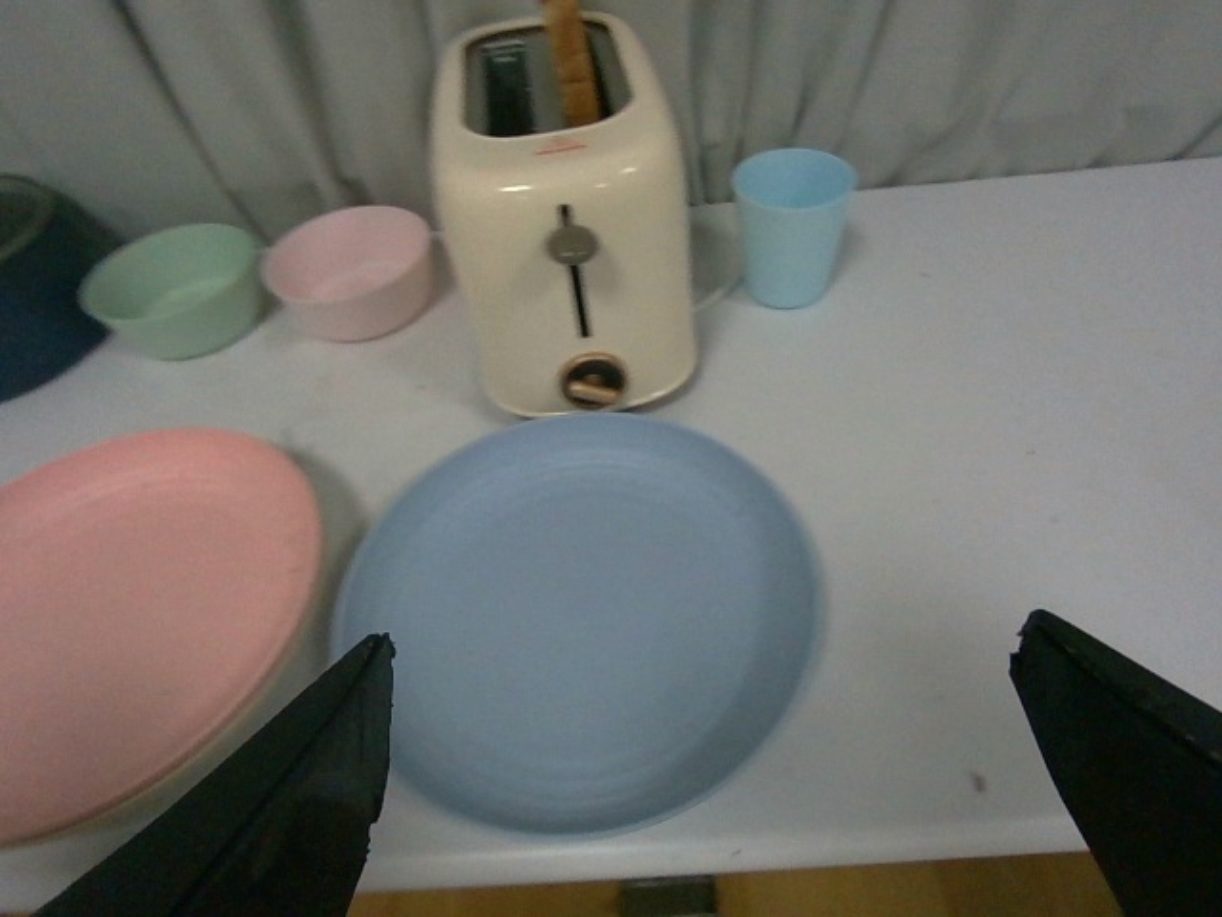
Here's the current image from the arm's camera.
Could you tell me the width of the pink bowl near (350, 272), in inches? 4.6 in, roughly.
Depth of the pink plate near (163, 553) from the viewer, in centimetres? 42.4 cm from the camera.
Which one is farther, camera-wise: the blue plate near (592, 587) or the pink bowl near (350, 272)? The pink bowl is more distant.
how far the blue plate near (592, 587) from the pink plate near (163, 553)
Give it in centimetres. They're about 24.6 cm apart.
